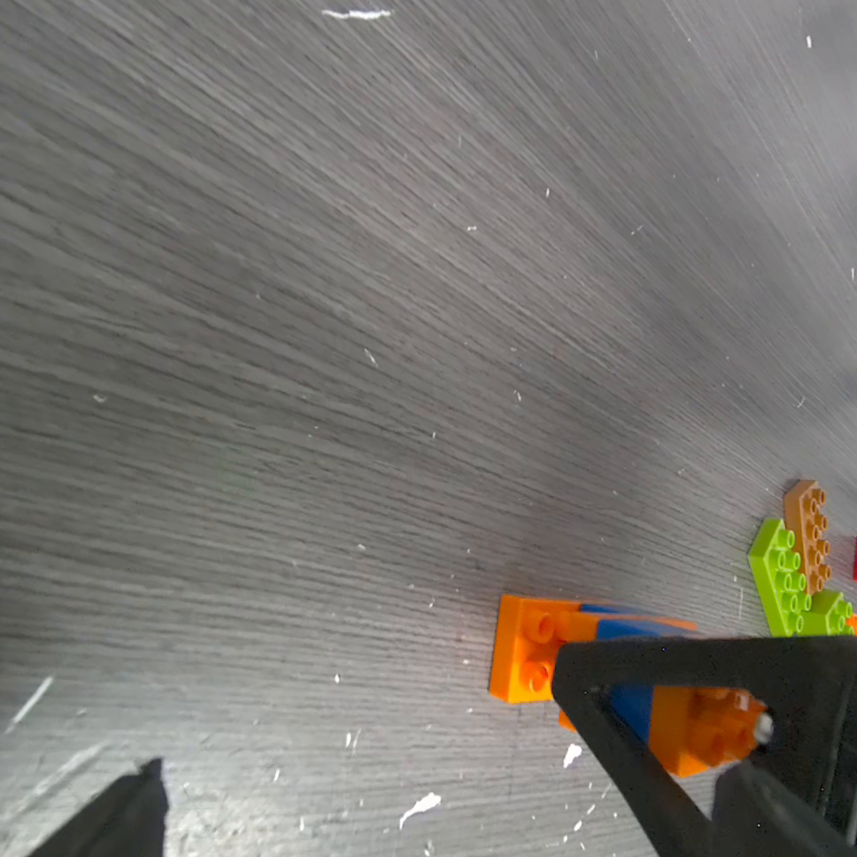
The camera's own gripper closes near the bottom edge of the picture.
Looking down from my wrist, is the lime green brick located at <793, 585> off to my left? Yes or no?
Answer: no
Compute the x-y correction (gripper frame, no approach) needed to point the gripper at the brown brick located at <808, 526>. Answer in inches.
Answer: right: 9.5, down: 4.1
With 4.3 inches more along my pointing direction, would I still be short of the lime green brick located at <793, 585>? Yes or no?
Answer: yes
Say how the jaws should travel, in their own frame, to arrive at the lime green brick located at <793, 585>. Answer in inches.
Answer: right: 8.6, down: 4.9, forward: 8.8
